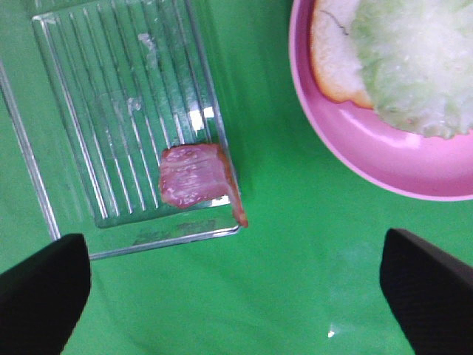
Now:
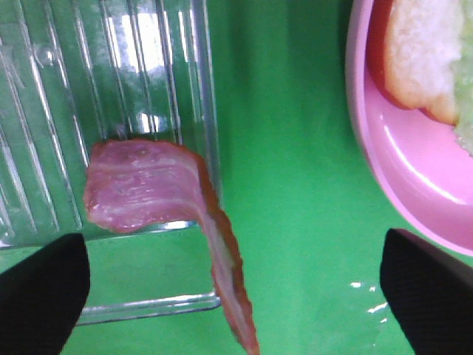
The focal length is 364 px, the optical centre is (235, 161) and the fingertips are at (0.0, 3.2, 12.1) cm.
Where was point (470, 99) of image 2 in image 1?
[376, 90]
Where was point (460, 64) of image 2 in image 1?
[364, 71]
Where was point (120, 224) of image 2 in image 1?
[181, 202]
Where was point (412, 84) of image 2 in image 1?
[337, 87]
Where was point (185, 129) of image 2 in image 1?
[213, 136]
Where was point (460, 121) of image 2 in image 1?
[375, 106]
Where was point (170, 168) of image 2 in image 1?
[206, 161]
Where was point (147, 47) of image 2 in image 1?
[187, 91]
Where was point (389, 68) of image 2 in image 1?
[319, 80]
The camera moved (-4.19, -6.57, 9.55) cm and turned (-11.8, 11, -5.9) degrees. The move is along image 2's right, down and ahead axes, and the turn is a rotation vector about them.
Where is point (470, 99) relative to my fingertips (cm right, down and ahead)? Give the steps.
Match in image 1: (376, 90)
Lens distortion: small
Corrected for the turn = (376, 90) rotated by (11.8, -11, 5.9) degrees = (316, 26)
Disparity in x = 316 − 470 = -154 px
Pixels from centre = 316 − 235 = 81 px
Depth = (focal length × move right − pixels from centre × move ahead) / disparity = (364 × (-4.19) − 81 × 9.55) / (-154) = (-1525.16 − 773.55) / (-154) = -2298.71 / (-154) = 14.9 cm
Right of the camera = (x − centre x) × depth / focal length = (470 − 235) × 14.9 / 364 = 9.6 cm
Down from the camera = (y − centre y) × depth / focal length = (99 − 161) × 14.9 / 364 = -2.5 cm
Offset = (right, down, depth) − fingertips = (9.6, -2.5, 14.9) − (0.0, 3.2, 12.1) = (9.6, -5.7, 2.8) cm
Between the fingers? no
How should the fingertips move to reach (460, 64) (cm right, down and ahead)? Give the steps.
Match in image 1: (364, 71)
Lens distortion: small
Corrected for the turn = (364, 71) rotated by (11.8, -11, 5.9) degrees = (308, 4)
Disparity in x = 308 − 460 = -152 px
Pixels from centre = 308 − 235 = 73 px
Depth = (focal length × move right − pixels from centre × move ahead) / disparity = (364 × (-4.19) − 73 × 9.55) / (-152) = (-1525.16 − 697.15) / (-152) = -2222.31 / (-152) = 14.6 cm
Right of the camera = (x − centre x) × depth / focal length = (460 − 235) × 14.6 / 364 = 9.0 cm
Down from the camera = (y − centre y) × depth / focal length = (64 − 161) × 14.6 / 364 = -3.9 cm
Offset = (right, down, depth) − fingertips = (9.0, -3.9, 14.6) − (0.0, 3.2, 12.1) = (9.0, -7.1, 2.5) cm
Between the fingers? no
